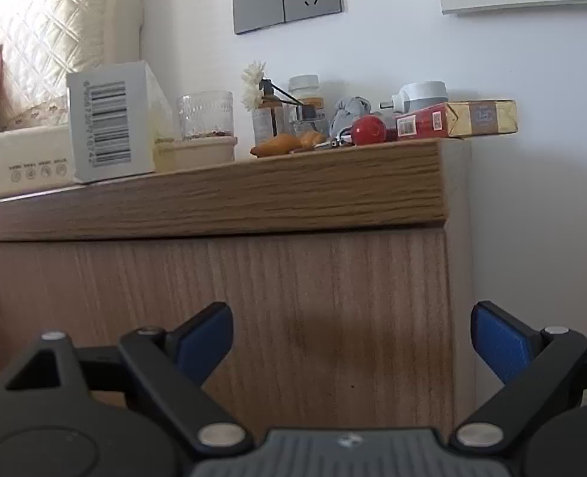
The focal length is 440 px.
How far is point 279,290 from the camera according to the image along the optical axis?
0.16 meters

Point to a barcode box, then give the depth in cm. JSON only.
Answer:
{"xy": [110, 131], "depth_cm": 18.3}

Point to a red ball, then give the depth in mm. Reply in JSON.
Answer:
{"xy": [368, 129], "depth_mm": 371}

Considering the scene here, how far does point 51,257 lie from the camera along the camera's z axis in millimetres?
225

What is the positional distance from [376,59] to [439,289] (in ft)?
1.68

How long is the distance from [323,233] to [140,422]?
10.1 cm

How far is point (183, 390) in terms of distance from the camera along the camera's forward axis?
74mm

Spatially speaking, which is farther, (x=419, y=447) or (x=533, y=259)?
(x=533, y=259)

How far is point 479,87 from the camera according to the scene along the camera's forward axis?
52.8cm

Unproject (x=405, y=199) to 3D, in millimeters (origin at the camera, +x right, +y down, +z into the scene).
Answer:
(34, -12, 133)

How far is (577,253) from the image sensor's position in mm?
523

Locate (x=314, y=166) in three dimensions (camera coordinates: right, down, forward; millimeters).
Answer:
(7, -23, 142)

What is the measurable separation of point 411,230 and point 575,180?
0.50 metres

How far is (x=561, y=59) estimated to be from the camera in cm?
47.3

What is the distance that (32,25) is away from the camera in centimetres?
64.1

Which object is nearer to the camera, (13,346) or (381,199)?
(381,199)

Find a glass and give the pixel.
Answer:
(205, 117)

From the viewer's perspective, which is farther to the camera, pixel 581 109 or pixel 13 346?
pixel 581 109

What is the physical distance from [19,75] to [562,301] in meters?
0.98

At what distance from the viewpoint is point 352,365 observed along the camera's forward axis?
0.523 feet
